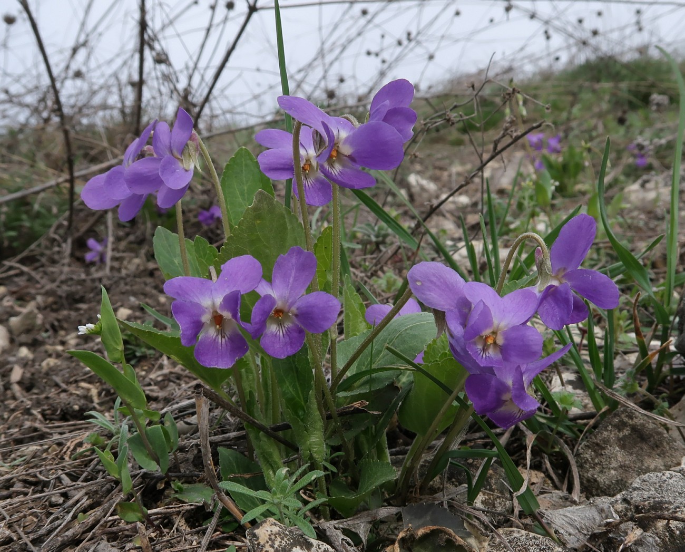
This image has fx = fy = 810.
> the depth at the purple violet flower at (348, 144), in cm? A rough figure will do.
15 centimetres
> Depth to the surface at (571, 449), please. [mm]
201 millimetres
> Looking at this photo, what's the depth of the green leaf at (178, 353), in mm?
161 millimetres
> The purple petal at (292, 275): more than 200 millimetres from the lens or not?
no
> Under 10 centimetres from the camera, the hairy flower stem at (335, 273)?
no
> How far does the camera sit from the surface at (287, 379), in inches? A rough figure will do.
6 inches
